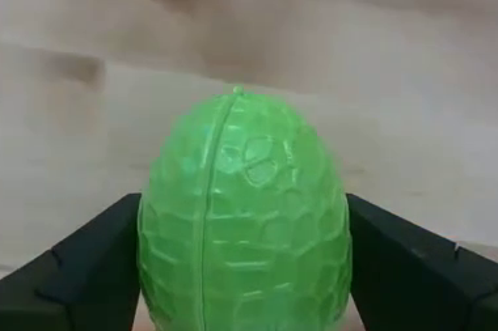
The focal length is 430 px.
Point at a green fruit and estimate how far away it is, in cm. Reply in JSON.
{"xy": [245, 241], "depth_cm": 8.2}
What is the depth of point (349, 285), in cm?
9.3
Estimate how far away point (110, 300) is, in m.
0.07
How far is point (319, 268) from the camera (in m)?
0.09
